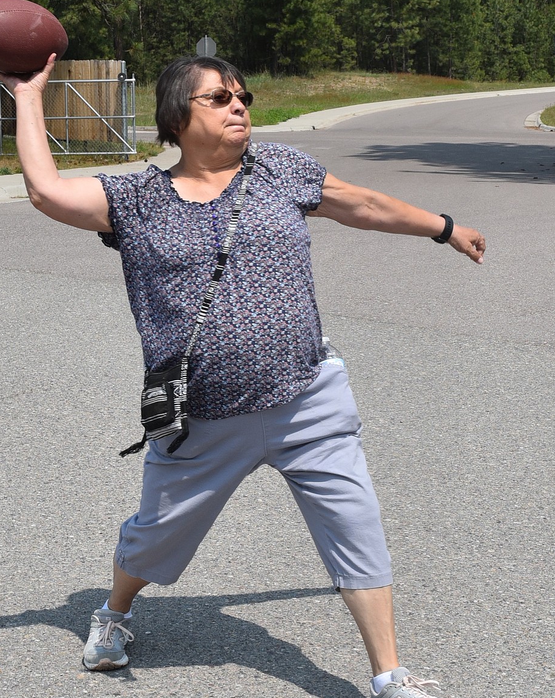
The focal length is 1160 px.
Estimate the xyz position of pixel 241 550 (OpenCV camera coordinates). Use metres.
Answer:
(-0.14, 0.75, 4.31)

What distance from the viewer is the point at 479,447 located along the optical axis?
219 inches

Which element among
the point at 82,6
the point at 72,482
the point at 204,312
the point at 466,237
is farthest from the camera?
the point at 82,6

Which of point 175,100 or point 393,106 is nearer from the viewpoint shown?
point 175,100

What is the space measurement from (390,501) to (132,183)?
2.23 m

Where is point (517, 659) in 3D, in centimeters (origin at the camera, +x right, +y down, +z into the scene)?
(71, 92, 343)

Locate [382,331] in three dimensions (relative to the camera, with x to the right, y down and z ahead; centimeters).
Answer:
(74, -12, 811)

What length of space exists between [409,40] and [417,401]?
252 ft

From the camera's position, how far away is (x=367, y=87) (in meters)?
62.0

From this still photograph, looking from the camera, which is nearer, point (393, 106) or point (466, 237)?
point (466, 237)

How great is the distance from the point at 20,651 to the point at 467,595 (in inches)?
58.2

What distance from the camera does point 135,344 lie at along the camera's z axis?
770cm

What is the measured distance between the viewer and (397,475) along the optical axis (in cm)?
516

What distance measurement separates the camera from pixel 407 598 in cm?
387

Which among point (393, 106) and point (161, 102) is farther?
point (393, 106)

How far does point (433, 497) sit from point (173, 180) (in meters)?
2.27

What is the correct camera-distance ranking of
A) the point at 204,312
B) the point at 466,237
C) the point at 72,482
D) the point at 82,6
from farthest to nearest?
1. the point at 82,6
2. the point at 72,482
3. the point at 466,237
4. the point at 204,312

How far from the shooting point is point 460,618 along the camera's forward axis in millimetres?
3716

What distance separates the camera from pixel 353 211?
3.29m

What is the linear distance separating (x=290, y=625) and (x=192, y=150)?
61.0 inches

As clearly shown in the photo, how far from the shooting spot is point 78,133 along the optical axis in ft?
78.5

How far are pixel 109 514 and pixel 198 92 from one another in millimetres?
2165

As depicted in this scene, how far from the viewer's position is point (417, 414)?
20.0 ft
